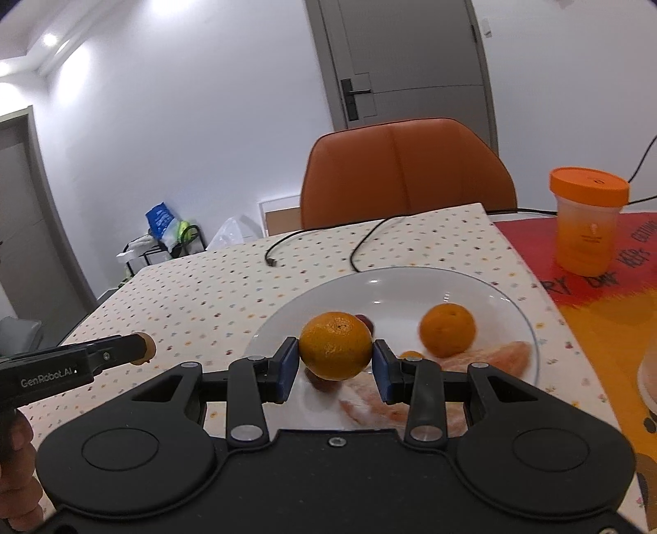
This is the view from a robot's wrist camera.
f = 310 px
Question: Judging by the image, how wide do you think the orange located at (334, 341) is in millimetres?
Answer: 32 millimeters

Question: Estimate the distance from the camera to the orange-lidded jar located at (591, 197). I need it in millimetres.
Answer: 219 millimeters

Question: Which of the white plate located at (395, 297) and the orange located at (334, 341) is at the greater distance from the camera?
Answer: The white plate

